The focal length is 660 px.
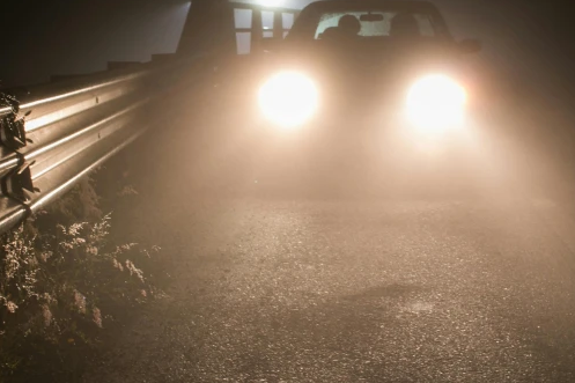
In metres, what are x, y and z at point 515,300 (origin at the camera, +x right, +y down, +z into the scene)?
(1.28, 0.61, 3.76)

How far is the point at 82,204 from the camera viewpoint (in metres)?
4.63

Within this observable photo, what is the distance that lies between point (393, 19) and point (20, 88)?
5302mm

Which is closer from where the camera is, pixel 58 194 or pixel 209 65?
pixel 58 194

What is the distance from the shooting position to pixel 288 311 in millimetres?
3619

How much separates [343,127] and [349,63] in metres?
0.85

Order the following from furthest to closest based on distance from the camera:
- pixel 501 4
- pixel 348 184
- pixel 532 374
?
pixel 501 4
pixel 348 184
pixel 532 374

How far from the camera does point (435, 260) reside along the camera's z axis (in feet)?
14.6

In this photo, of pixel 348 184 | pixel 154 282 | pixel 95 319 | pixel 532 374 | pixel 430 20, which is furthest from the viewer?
pixel 430 20

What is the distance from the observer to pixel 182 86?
24.6 feet

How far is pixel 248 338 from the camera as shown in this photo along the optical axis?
3.29 meters

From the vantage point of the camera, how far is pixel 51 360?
312cm

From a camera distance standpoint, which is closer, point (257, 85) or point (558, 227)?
point (558, 227)

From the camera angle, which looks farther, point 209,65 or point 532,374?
point 209,65

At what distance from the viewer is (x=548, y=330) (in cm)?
337

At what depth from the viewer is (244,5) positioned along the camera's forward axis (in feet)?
42.5

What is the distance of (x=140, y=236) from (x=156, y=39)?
166 ft

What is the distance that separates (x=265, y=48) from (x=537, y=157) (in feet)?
11.4

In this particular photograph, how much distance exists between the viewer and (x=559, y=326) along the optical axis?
11.2 ft

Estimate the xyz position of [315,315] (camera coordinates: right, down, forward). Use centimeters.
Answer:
(15, 66, 356)

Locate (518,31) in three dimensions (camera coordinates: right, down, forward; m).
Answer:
(13.45, -9.29, 38.03)

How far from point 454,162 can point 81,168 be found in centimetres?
465

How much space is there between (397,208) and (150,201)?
2181 mm
